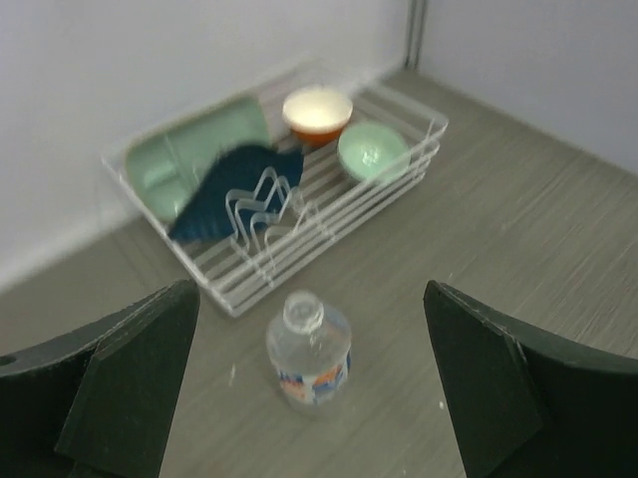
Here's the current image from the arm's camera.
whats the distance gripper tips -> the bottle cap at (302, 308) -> about 15.9cm
